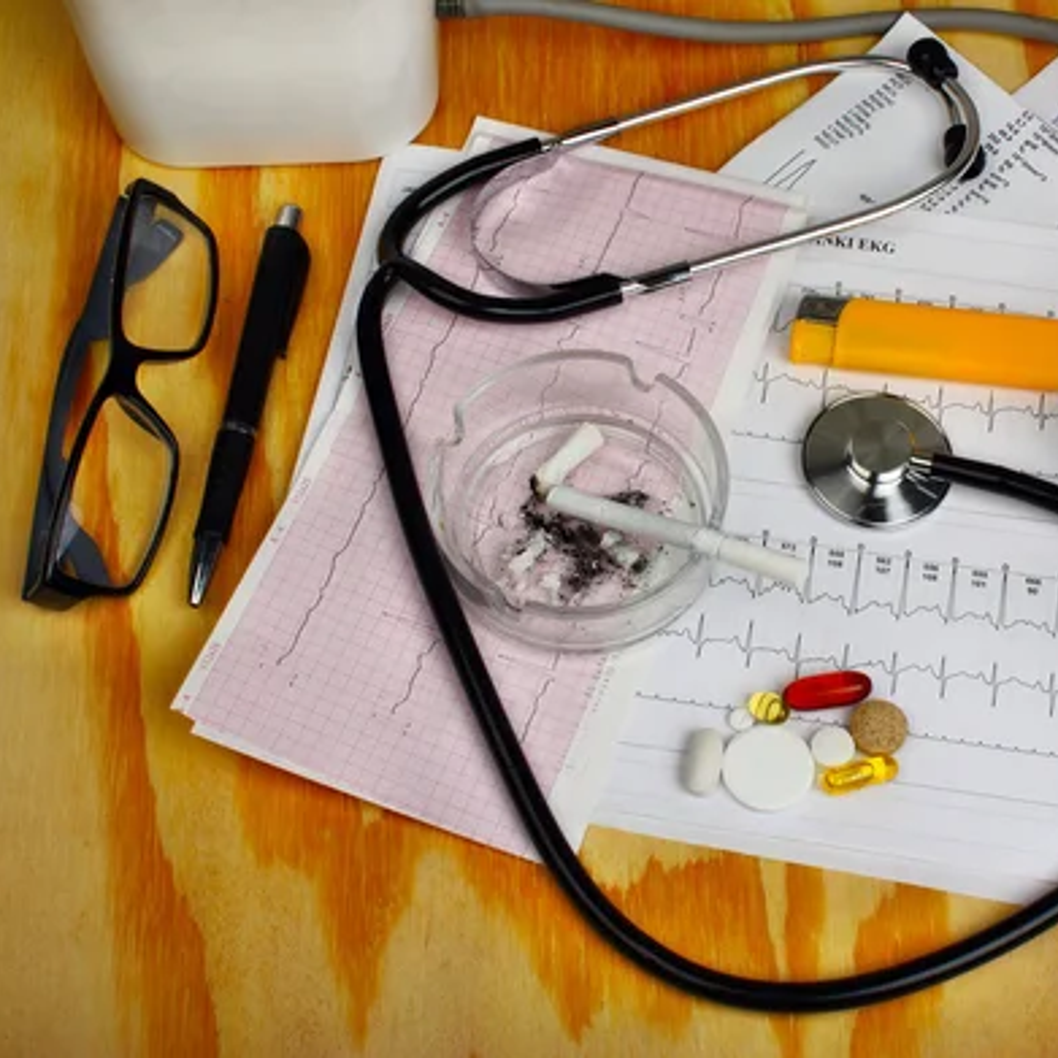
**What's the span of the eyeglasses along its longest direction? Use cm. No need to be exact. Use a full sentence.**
Along its longest axis, the eyeglasses measures 13 cm.

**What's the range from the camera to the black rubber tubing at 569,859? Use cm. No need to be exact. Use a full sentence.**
From the lens, the black rubber tubing at 569,859 is about 70 cm away.

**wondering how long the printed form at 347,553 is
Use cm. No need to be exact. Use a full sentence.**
End to end, the printed form at 347,553 spans about 22 cm.

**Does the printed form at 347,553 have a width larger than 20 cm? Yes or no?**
No

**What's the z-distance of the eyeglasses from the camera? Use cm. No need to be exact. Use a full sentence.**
From the viewpoint of this photo, the eyeglasses is 76 cm away.

